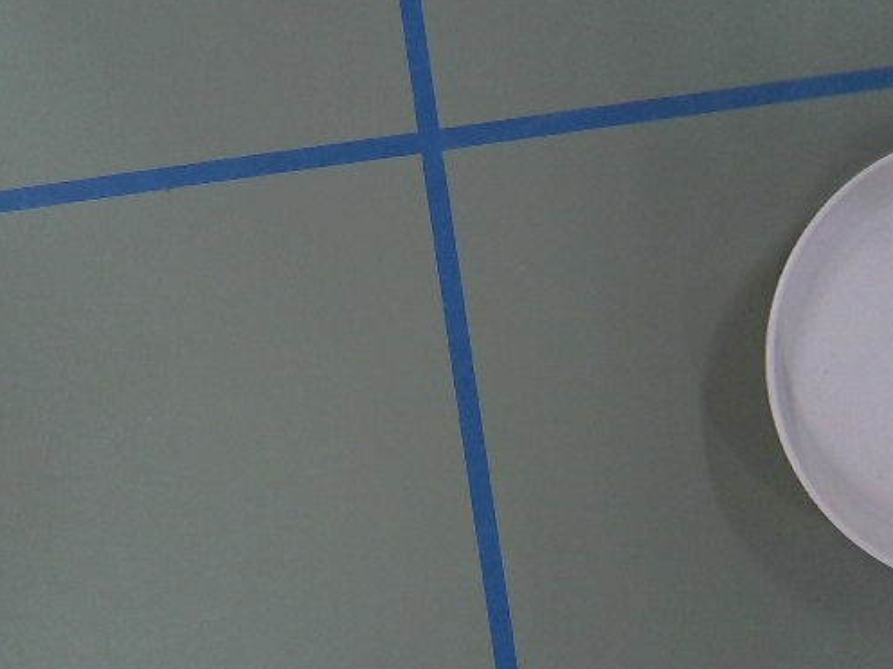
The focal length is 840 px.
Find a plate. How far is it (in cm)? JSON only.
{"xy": [874, 304], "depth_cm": 37.9}
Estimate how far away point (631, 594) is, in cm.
38.4
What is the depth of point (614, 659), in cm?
38.3
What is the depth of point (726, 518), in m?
0.38
